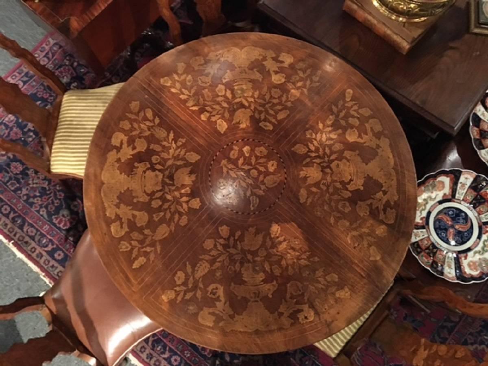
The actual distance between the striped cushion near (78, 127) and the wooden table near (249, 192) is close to 78 centimetres.
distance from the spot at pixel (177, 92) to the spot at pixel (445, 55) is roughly 103 centimetres
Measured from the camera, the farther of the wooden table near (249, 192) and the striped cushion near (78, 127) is the striped cushion.
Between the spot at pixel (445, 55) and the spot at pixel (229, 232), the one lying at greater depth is the spot at pixel (445, 55).
